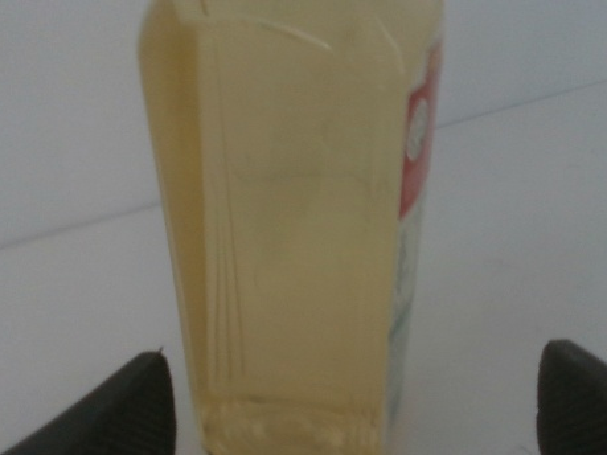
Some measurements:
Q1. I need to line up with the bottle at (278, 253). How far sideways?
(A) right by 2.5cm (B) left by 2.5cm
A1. (B) left by 2.5cm

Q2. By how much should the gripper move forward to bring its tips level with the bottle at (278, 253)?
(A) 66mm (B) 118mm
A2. (B) 118mm

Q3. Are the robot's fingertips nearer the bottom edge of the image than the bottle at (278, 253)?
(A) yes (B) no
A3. (A) yes

